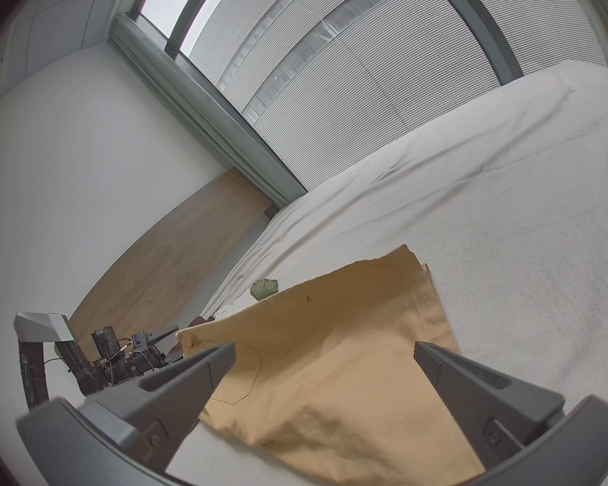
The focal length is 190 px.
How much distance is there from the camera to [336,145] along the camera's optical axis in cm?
106.2

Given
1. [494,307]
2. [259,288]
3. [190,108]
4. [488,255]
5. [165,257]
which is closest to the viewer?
[494,307]

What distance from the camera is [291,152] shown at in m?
1.218

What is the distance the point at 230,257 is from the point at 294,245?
683 millimetres

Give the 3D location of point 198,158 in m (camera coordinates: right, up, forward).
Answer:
(-0.756, 0.597, 1.238)

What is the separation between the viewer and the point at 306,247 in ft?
1.712

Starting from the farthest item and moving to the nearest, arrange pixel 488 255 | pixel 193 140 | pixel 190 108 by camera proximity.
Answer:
pixel 193 140
pixel 190 108
pixel 488 255

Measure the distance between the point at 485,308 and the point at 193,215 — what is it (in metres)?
1.231

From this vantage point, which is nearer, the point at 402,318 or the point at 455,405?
the point at 455,405

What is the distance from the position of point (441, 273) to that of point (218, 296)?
868 mm

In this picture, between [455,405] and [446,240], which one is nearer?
[455,405]

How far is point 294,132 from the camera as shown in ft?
3.676

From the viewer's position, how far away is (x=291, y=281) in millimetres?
437

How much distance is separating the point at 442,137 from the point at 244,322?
661 millimetres

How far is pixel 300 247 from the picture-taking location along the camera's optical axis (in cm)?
55.7

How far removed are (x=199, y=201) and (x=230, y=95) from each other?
0.768 meters

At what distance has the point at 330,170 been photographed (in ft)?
3.847

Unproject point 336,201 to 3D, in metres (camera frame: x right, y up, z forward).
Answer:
(0.111, 0.142, 0.645)

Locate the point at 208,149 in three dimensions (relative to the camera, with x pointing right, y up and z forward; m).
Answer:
(-0.713, 0.681, 1.278)

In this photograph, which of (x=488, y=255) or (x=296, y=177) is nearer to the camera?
(x=488, y=255)

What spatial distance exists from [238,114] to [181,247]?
37.38 inches

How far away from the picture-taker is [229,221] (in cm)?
116.4

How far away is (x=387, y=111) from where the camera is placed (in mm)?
824
